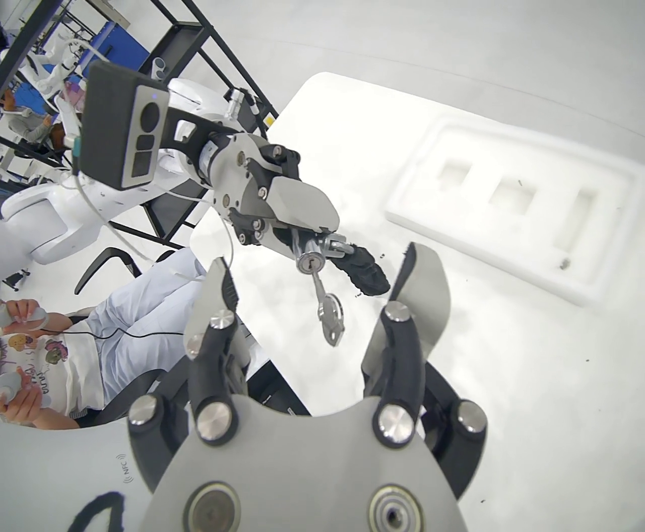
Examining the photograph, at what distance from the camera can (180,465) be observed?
0.050m

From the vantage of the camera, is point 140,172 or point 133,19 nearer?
point 140,172

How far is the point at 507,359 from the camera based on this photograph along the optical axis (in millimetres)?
317

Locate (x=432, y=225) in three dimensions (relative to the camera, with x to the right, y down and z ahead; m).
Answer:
(0.184, -0.042, 0.375)

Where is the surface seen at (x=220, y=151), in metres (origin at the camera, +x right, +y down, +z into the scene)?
(-0.084, -0.089, 0.212)

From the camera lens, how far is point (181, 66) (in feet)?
2.424

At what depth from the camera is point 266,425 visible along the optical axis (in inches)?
2.33

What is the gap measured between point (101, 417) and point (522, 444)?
0.919 metres

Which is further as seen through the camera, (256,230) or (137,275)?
(137,275)

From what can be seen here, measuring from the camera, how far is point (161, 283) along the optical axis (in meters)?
0.766

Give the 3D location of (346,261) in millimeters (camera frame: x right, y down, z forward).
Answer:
(25, 7, 195)

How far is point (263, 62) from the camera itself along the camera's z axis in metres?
1.891

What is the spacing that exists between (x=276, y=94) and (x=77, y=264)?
2.477m

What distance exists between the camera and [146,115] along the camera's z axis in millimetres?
137

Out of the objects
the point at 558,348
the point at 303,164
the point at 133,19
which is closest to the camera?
the point at 558,348

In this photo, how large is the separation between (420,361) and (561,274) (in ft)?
1.190

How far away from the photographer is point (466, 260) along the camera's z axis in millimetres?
375

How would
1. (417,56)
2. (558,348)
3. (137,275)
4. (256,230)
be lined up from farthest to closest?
(417,56)
(137,275)
(558,348)
(256,230)

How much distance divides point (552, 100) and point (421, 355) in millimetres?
1428

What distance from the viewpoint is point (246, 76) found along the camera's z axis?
85.3 centimetres

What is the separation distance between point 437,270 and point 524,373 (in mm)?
356

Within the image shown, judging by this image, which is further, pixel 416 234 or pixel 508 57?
pixel 508 57
